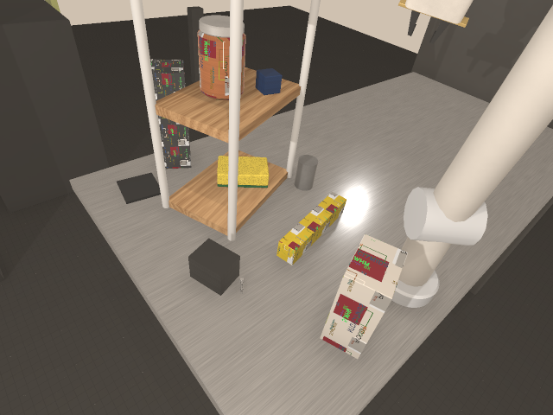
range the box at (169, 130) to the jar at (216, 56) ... 0.259 meters.
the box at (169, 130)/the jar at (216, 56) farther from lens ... The box.
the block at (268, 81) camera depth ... 0.639 meters.
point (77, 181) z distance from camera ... 0.771 meters.
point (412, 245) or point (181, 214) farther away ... Point (181, 214).
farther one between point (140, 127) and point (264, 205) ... Point (140, 127).
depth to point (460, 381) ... 1.400 meters.
